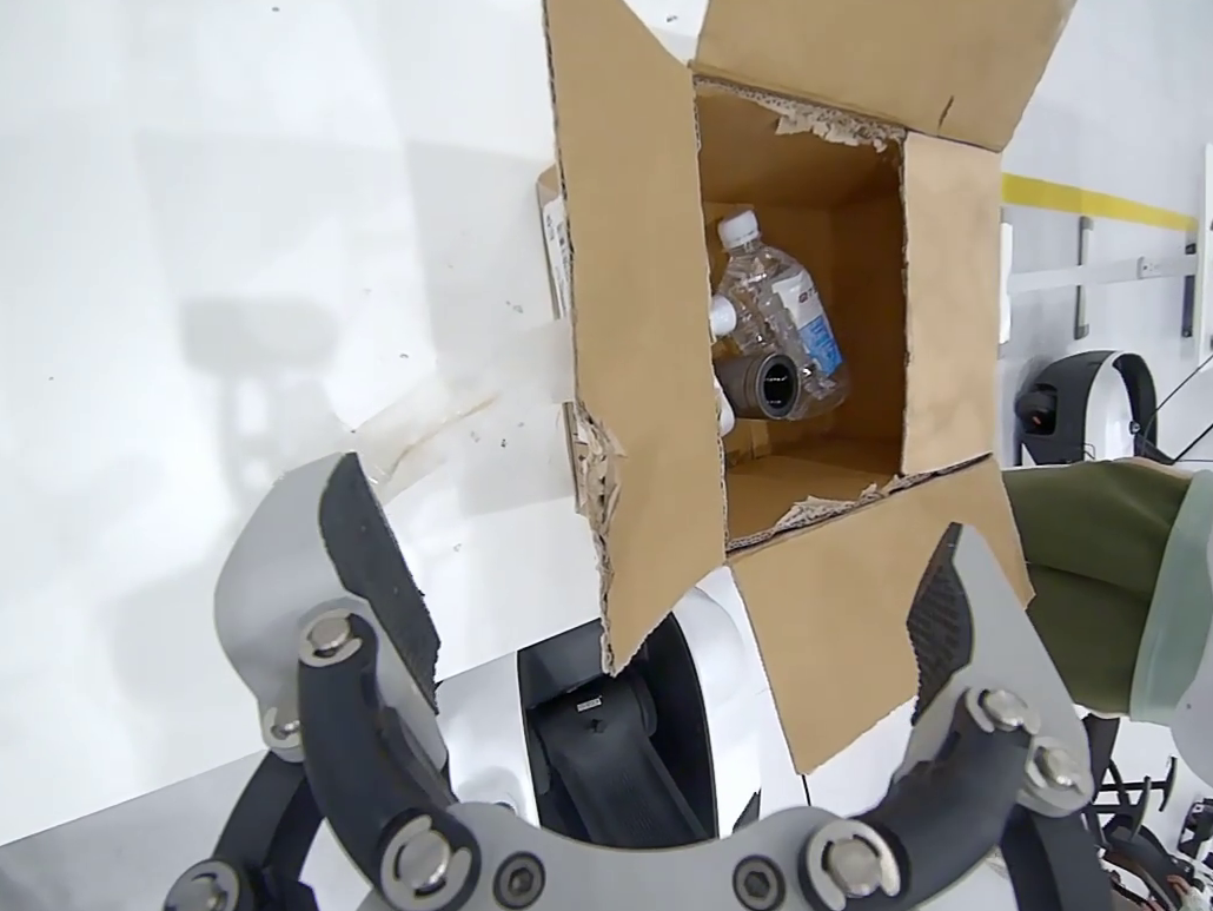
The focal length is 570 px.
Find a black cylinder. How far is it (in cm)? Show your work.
Location: (757, 383)
Endpoints: (755, 354), (761, 419)
Size in pixels = √((761 - 755)² + (419 - 354)²) = 65 px
True size ≈ 4.9 cm
Depth = focal length × true size / size in pixels = 570 × 4.9 / 65 = 43.0 cm
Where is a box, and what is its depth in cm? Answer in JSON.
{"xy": [888, 7], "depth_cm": 26.6}
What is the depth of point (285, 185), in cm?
29.7
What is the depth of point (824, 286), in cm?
53.1
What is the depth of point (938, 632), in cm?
10.3
